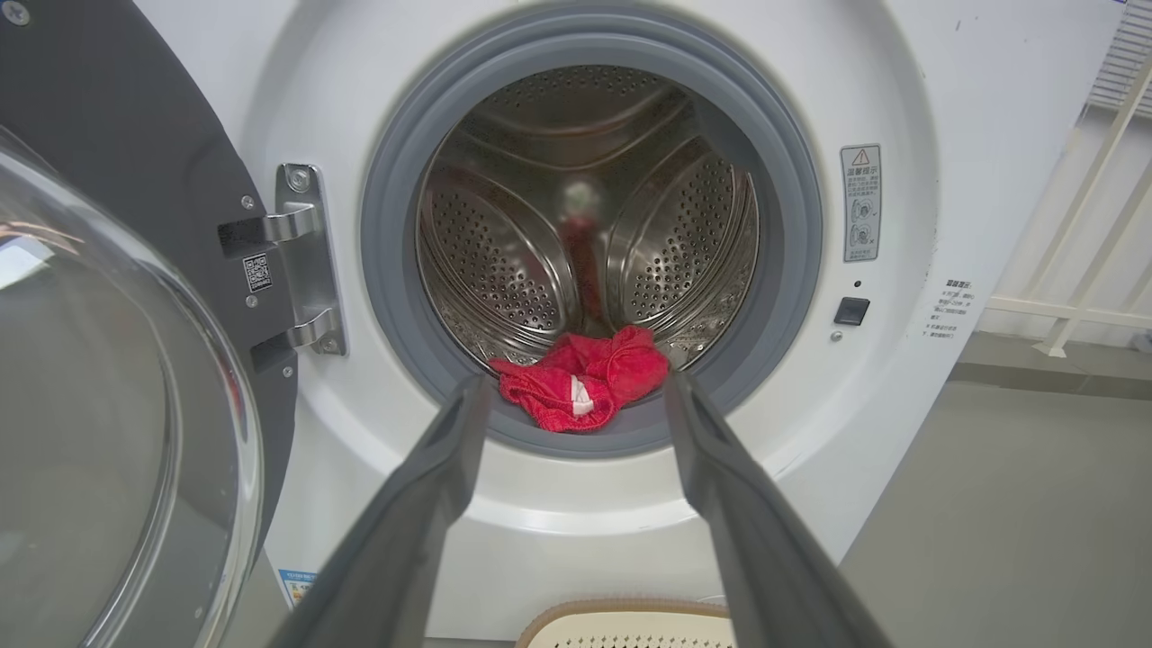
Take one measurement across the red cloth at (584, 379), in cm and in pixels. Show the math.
Real size: about 15.1 cm
Edge pixels: (516, 403), (661, 354)
Size in pixels = sqrt((661 - 516)^2 + (403 - 354)^2) = 153 px
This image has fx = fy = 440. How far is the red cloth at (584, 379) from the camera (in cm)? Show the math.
Distance from the camera = focal length * real size / size in pixels = 440 * 15.1 / 153 = 43.4 cm
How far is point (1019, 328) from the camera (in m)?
1.346
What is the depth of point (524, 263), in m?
0.682
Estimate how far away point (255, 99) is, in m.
0.249
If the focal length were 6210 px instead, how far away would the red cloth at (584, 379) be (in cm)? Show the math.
Distance from the camera = focal length * real size / size in pixels = 6210 * 15.1 / 153 = 612.9 cm
